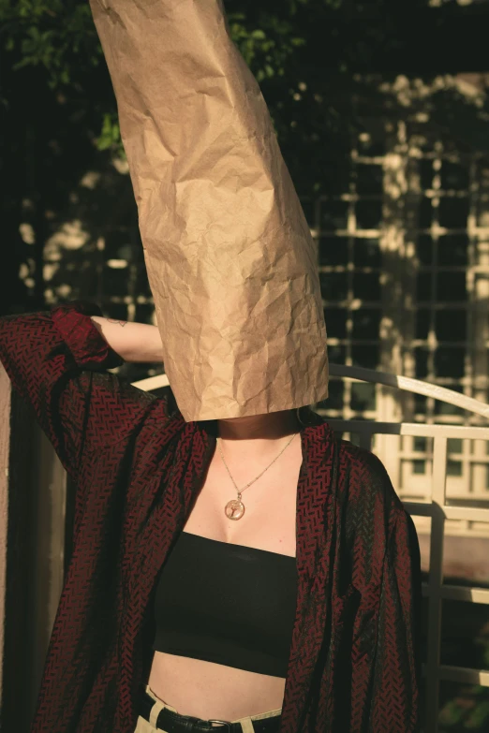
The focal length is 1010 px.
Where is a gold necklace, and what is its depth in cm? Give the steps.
Location: (237, 504)
Endpoints: (226, 515), (295, 432)
Size in pixels = √((295 − 226)² + (515 − 432)²) = 108 px
Physical size ≈ 16.0 cm
Depth = focal length × physical size / size in pixels = 1010 × 16.0 / 108 = 149.6 cm
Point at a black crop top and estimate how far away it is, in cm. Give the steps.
Location: (226, 605)
Endpoints: (160, 575), (291, 633)
Size in pixels = √((291 − 160)² + (633 − 575)²) = 143 px
Physical size ≈ 20.4 cm
Depth = focal length × physical size / size in pixels = 1010 × 20.4 / 143 = 144.1 cm
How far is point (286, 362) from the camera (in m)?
1.362
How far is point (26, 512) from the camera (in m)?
1.689
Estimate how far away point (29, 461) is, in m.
1.697
